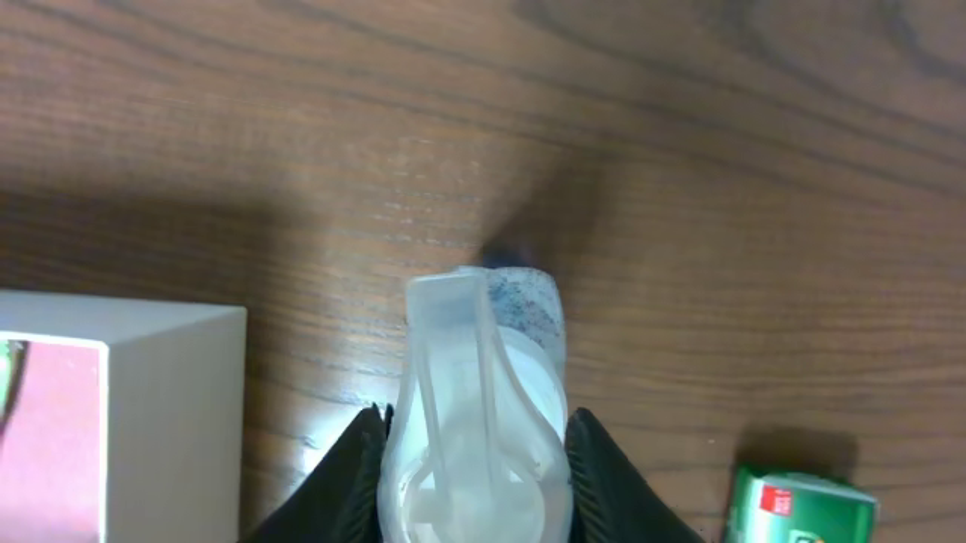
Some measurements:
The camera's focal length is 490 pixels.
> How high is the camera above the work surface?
The camera is 24.2 centimeters above the work surface.
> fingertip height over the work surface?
The fingertips are 14.9 centimeters off the work surface.
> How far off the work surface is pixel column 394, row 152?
Pixel column 394, row 152 is 0.0 centimeters above the work surface.
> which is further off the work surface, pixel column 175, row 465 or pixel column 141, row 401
Of pixel column 175, row 465 and pixel column 141, row 401, pixel column 141, row 401 is higher.
